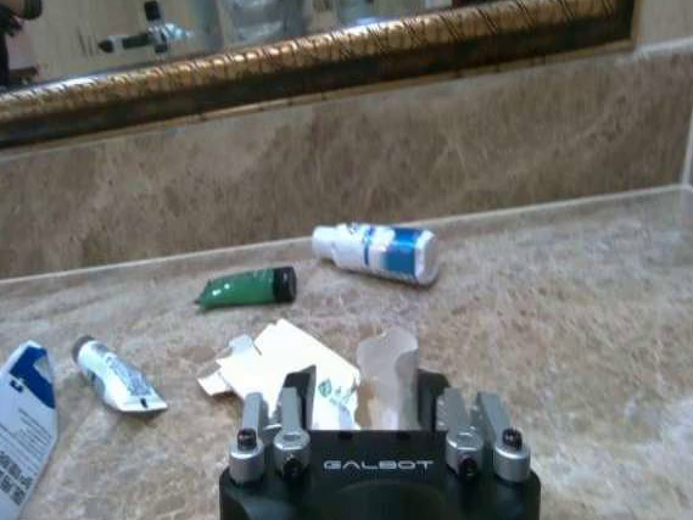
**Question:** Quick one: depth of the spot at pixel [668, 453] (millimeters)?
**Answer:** About 205 mm from the camera.

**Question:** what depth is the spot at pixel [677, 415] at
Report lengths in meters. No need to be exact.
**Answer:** Maybe 0.22 m.

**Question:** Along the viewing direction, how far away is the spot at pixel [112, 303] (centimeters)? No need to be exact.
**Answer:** 44 cm.

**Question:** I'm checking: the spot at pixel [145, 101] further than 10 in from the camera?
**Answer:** Yes.

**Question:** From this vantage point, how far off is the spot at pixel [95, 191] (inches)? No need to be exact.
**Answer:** 20 in or so.

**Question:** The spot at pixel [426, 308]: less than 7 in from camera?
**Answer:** No.

